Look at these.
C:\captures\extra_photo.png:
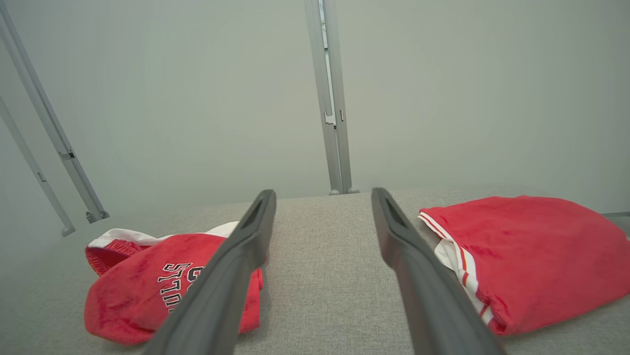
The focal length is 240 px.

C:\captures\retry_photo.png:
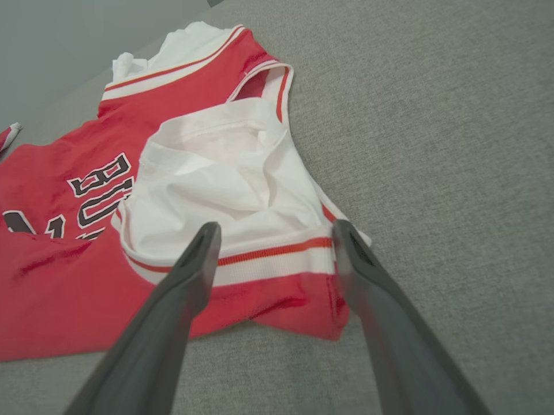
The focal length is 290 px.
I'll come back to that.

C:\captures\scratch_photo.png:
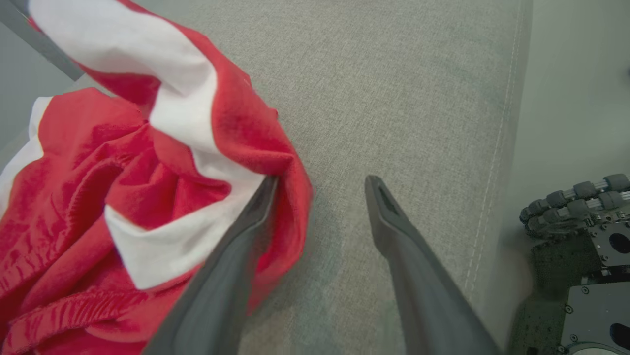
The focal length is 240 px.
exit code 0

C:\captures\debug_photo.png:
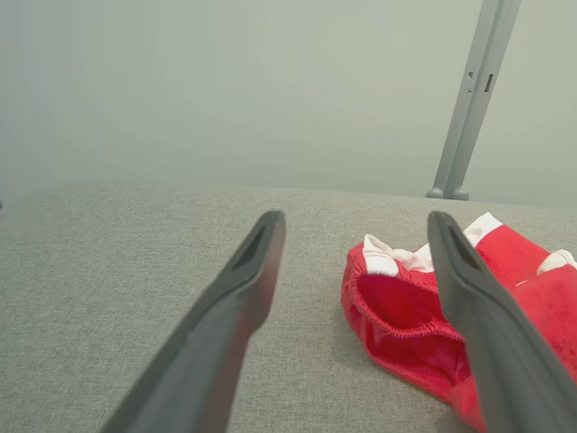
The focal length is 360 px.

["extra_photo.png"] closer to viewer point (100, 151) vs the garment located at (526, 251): the garment located at (526, 251)
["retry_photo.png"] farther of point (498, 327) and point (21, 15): point (21, 15)
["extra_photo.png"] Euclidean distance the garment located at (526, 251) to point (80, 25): 1231mm
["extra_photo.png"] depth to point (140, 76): 777mm
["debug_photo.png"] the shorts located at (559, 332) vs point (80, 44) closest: the shorts located at (559, 332)
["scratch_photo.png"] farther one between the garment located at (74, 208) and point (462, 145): point (462, 145)
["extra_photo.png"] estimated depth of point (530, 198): 332mm
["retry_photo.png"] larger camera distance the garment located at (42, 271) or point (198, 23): point (198, 23)
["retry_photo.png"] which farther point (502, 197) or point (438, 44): point (438, 44)
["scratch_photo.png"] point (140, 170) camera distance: 105mm
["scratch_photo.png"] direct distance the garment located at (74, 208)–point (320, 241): 139mm
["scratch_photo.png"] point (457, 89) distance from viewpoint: 194mm
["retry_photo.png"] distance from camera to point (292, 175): 139mm
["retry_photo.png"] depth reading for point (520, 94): 142mm
